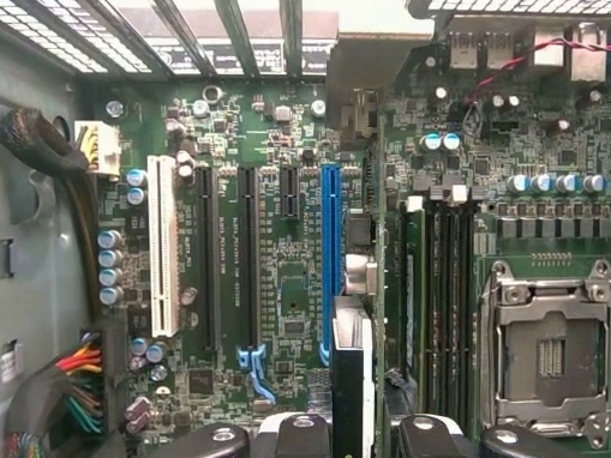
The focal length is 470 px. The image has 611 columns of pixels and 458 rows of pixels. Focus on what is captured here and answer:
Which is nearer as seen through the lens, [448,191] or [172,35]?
[172,35]

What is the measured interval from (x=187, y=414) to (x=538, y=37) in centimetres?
24.7

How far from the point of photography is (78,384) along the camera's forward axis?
0.205 metres

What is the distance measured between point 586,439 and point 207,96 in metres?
0.269

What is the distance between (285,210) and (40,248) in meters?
0.107

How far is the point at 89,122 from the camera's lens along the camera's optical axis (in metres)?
0.216

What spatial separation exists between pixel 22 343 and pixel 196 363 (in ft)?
0.260

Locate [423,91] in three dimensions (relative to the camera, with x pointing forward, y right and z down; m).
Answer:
(0.237, 0.060, -0.069)

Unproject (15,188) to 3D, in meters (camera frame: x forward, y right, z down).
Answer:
(0.188, -0.112, -0.015)

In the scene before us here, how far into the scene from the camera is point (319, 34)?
18.0 centimetres

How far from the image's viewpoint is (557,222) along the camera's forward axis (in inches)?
9.22

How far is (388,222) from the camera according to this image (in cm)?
23.9

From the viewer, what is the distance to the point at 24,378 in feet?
0.620

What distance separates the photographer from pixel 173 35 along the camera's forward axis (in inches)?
7.18

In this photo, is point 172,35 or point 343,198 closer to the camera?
point 172,35

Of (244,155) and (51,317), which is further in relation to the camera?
(244,155)

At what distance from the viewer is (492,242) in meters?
0.239
